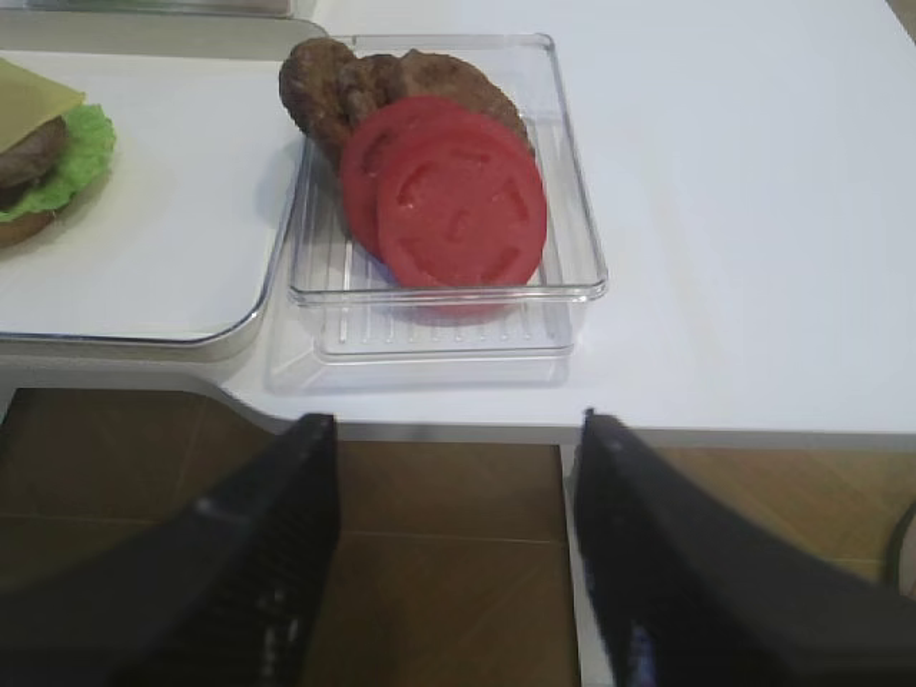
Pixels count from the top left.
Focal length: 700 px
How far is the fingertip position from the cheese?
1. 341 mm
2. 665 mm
1. 341 mm
